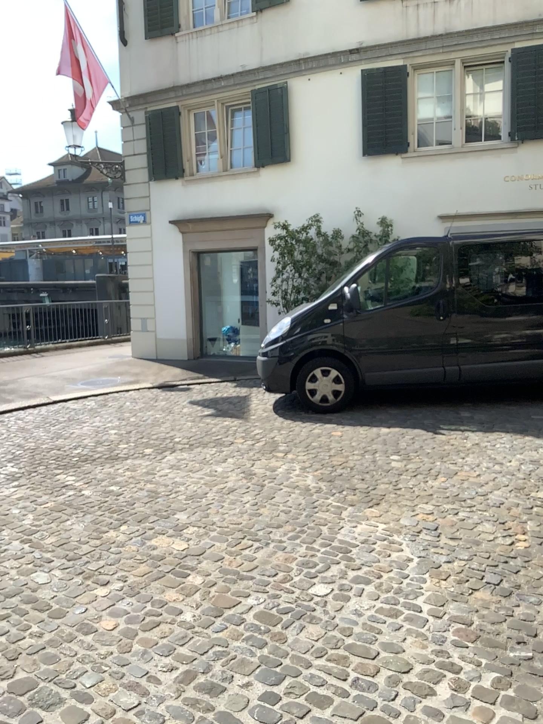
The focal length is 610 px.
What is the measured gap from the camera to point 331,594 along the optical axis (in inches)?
111

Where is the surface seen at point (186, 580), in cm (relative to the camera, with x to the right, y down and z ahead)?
(-43, 111, 304)

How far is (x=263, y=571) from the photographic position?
3090 millimetres

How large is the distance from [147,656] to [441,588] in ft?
4.47

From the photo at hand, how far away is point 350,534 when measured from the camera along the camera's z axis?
3488 mm

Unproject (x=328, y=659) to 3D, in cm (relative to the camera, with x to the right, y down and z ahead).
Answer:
(21, 116, 235)

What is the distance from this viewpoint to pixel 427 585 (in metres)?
2.87

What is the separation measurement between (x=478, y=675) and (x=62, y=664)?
1595mm

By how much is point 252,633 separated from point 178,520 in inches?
55.1

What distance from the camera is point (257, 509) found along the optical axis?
155 inches

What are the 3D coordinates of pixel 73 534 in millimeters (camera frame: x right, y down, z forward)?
(-1218, 1069, 3703)

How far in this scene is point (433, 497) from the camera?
13.1 ft

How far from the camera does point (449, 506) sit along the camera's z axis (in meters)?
3.85

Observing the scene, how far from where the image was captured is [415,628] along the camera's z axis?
253 cm

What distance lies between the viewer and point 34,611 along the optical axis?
2834mm
